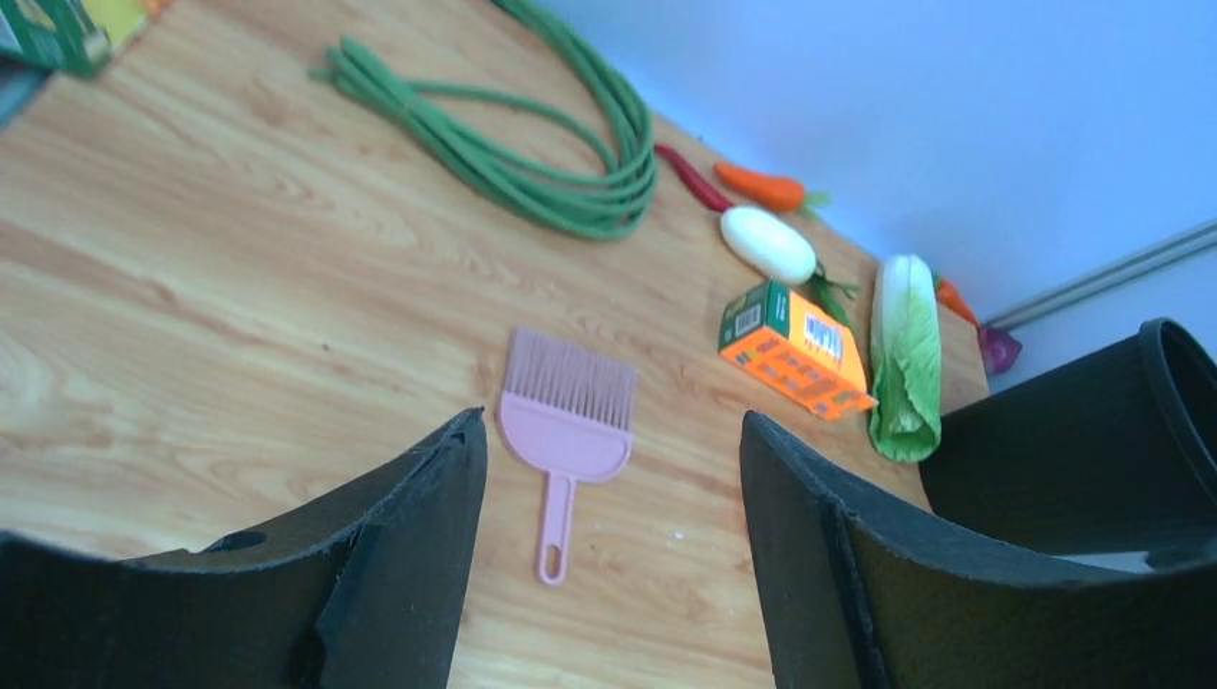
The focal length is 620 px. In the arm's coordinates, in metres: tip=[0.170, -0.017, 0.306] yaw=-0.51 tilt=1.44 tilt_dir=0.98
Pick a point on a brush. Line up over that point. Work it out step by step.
Brush: pixel (564, 425)
Where the gripper would land: (346, 589)
Gap right in the picture ≈ 0.138 m
Gap up in the picture ≈ 0.138 m
Picture right, in the arm's axes = (cos(yaw), sin(yaw)) = (cos(-0.51), sin(-0.51)) = (0.873, -0.488)
Picture up, in the arm's axes = (-sin(yaw), cos(yaw)) = (0.488, 0.873)
Move = gap right × picture right + gap up × picture up = 0.138 × (0.873, -0.488) + 0.138 × (0.488, 0.873) = (0.188, 0.053) m
Target = tip + move = (0.170, -0.017) + (0.188, 0.053) = (0.358, 0.036) m
Distance to move = √(0.188² + 0.053²) = 0.195 m
Already lined up (within 0.02 m)? 0.195 ≥ 0.02, so no
